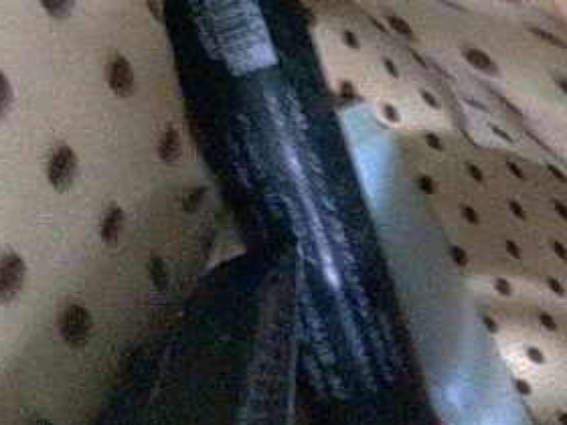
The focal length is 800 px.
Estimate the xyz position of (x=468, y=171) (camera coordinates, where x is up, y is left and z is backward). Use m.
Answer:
(0.006, -0.029, -0.122)

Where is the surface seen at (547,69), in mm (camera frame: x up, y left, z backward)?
(15, -27, -78)

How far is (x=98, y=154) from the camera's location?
83 mm

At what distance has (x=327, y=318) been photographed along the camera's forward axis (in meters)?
0.109

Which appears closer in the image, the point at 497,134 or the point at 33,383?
the point at 33,383

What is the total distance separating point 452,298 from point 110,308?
66 mm

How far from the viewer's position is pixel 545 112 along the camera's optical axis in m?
0.085

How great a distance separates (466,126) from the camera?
0.376 ft

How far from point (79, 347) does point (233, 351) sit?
1.8 centimetres

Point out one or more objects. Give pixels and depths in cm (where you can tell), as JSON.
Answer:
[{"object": "pale highlighter", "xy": [440, 316]}, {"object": "black marker", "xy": [268, 175], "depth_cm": 10.6}]

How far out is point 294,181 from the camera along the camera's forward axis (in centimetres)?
10.6

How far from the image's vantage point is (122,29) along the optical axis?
3.35 inches

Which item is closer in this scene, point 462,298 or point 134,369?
point 134,369

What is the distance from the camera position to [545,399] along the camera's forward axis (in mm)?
140

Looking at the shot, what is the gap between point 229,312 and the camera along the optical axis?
7.4 cm

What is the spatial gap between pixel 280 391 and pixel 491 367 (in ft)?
0.233

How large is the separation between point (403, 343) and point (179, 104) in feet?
0.156
